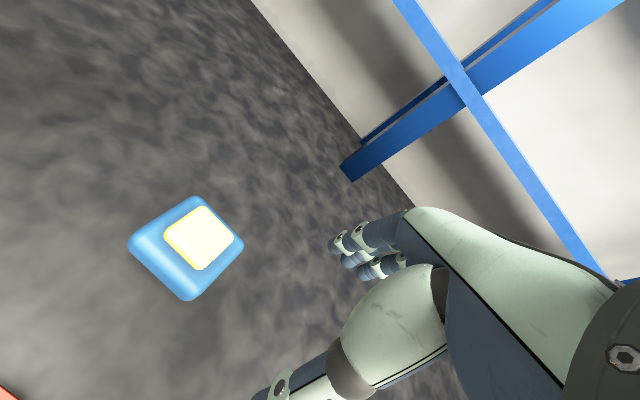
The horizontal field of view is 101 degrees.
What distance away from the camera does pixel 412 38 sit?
2.764 ft

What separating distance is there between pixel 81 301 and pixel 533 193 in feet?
2.586

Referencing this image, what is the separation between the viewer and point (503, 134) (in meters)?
0.550

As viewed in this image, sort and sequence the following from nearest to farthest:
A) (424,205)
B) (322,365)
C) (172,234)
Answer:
(322,365) → (172,234) → (424,205)

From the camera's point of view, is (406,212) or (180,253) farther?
(180,253)

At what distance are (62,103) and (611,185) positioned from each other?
134.8cm

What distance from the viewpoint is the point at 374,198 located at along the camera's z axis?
80.4 cm

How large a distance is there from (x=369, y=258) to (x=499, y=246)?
0.368ft

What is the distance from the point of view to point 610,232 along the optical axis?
90.0 cm

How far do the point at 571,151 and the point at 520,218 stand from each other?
274mm

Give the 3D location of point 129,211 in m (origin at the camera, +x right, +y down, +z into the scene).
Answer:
(-0.243, 0.015, 0.339)

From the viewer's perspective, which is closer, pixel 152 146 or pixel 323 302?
pixel 152 146

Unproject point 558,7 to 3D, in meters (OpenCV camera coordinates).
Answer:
(0.397, -0.320, 0.441)

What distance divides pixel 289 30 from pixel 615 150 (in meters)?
1.114

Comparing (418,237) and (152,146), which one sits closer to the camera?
(418,237)

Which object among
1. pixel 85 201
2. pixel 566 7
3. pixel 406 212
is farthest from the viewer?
pixel 566 7

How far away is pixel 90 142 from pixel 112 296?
0.663ft

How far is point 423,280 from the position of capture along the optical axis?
7.4 cm

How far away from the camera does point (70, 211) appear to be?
0.979 feet

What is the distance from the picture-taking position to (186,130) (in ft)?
1.494

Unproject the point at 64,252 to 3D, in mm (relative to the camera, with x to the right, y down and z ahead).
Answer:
(-269, 55, 279)

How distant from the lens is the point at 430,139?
97.1 cm

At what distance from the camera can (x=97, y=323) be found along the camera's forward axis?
271 millimetres
